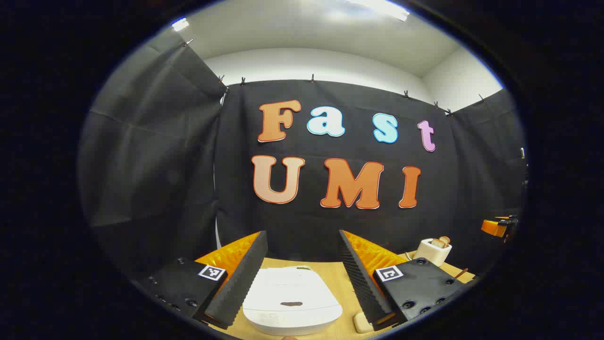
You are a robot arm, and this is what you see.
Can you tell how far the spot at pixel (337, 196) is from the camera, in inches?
About 33.2 inches

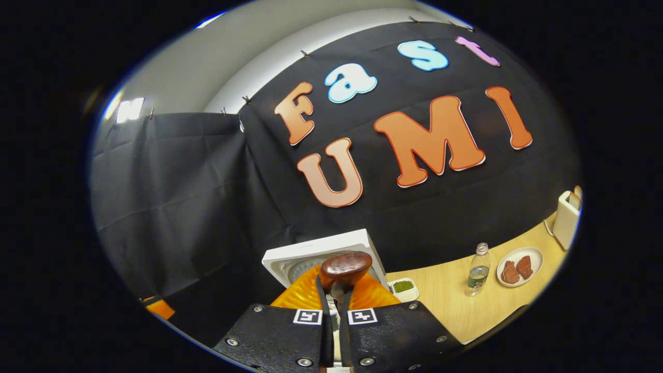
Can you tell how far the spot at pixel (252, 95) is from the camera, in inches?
About 35.9 inches

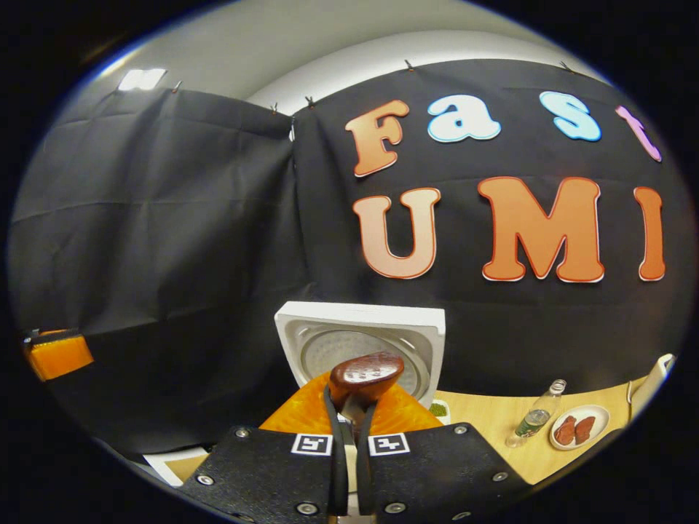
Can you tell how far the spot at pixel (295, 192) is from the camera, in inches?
About 39.9 inches

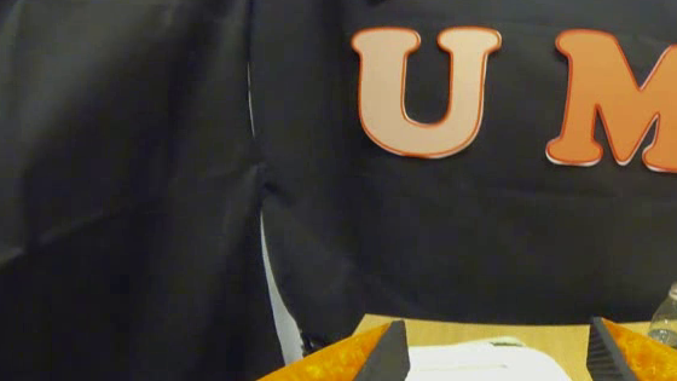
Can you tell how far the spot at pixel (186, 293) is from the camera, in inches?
About 29.5 inches

